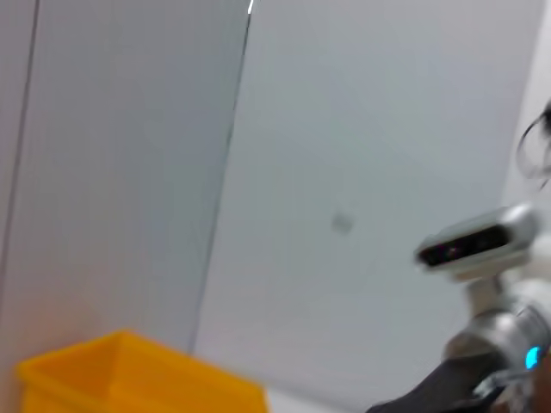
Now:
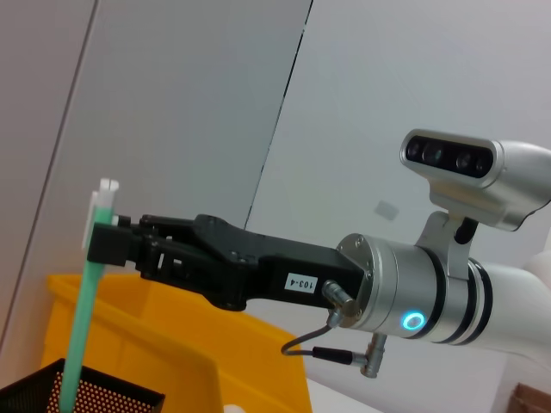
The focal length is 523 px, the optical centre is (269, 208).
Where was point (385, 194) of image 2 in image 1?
[339, 204]
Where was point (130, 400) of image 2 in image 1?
out of view
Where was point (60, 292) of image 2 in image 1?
[32, 382]
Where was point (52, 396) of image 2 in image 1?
out of view
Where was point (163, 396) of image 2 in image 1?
out of view
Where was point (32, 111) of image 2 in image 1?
out of view
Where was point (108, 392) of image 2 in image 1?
out of view
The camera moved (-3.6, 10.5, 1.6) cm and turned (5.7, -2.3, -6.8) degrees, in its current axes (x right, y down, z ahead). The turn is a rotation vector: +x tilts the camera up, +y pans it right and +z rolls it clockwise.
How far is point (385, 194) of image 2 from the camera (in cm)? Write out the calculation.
Match in image 1: (339, 204)
Lens distortion: small
Corrected for the turn = (339, 204) rotated by (-5.7, 2.3, 6.8) degrees = (358, 266)
Disparity in y = 266 - 194 = 72 px
Pixels from centre = 266 - 208 = 58 px
Depth = (focal length * move down - pixels from centre * move ahead) / disparity = (523 * 10.5 - 58 * 1.6) / 72 = (5491.5 - 92.8) / 72 = 5398.7 / 72 = 75.0 cm
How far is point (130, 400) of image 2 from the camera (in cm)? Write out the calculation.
Match in image 1: out of view, so can't triangulate
Estimated depth ~ 32.5 cm
